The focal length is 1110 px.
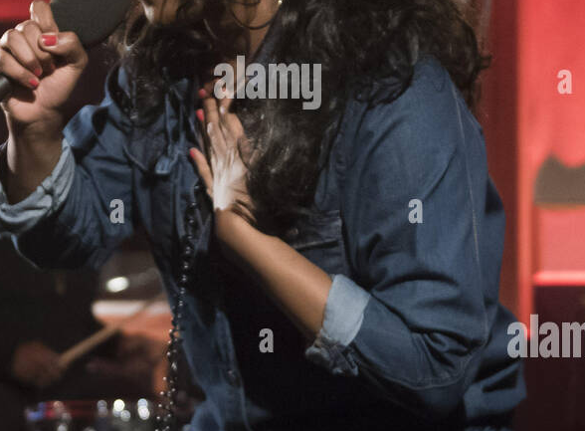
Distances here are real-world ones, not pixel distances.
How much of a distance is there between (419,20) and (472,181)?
21cm

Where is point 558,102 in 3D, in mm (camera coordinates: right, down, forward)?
(793, -339, 3319)

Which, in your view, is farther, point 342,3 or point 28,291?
point 28,291

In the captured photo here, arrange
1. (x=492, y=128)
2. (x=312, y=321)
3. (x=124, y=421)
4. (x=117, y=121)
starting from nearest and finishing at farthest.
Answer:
(x=312, y=321) < (x=117, y=121) < (x=124, y=421) < (x=492, y=128)

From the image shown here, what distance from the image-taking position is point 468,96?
1.41 m

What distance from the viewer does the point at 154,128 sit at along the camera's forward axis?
148 centimetres

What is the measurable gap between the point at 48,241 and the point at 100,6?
31cm

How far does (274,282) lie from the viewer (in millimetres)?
1192

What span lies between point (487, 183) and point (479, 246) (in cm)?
10

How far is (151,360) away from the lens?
3079mm

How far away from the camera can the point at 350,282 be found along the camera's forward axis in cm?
120

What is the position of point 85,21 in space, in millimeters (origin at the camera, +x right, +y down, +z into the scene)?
(-245, -228, 1294)

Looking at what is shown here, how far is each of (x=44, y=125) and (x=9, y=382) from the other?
70.0 inches

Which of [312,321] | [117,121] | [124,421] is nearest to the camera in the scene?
[312,321]

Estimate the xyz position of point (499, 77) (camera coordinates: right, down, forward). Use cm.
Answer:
(63, -42, 338)

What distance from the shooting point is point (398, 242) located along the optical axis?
119 cm

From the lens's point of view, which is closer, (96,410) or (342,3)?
(342,3)

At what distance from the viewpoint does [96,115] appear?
1521 mm

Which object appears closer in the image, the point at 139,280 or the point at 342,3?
the point at 342,3

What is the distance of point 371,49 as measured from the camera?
1291 millimetres

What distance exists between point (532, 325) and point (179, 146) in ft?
6.99

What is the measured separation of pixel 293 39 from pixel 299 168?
166 mm

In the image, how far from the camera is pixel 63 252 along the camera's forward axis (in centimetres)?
144
